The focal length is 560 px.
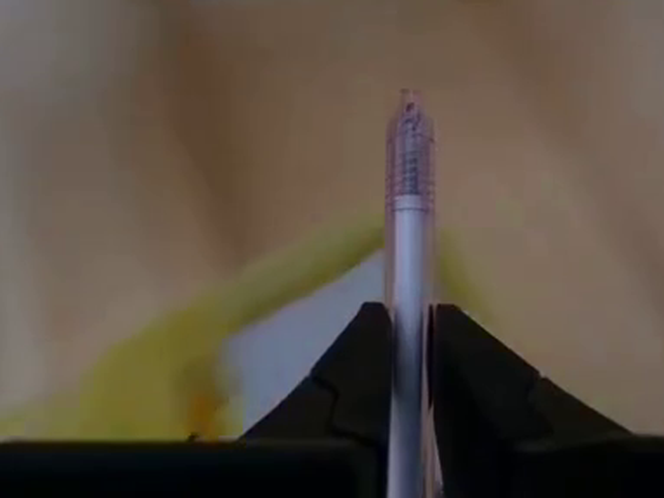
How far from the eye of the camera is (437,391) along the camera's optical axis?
8.5 centimetres

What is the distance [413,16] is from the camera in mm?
232

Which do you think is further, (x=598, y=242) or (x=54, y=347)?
(x=54, y=347)

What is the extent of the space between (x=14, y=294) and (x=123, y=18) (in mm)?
146

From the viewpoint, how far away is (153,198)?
0.253 m

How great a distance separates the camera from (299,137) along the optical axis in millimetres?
235

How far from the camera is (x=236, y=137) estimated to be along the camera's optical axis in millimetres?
246

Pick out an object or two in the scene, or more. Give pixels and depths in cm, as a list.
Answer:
- thin silver-pink pencil [408, 219]: 11.2 cm

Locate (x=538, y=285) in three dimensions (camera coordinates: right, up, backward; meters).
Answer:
(0.071, -0.012, -0.189)

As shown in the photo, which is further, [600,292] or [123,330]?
[123,330]

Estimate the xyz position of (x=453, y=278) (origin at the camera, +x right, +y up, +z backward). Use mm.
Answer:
(44, -10, -199)

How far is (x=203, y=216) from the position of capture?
0.792 feet

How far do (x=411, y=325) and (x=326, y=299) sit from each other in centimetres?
10.8

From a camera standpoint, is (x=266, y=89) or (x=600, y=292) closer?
(x=600, y=292)

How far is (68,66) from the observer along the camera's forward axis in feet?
0.962

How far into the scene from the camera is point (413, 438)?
0.092 m

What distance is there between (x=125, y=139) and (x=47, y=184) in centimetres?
4.6

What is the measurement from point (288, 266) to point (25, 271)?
133mm
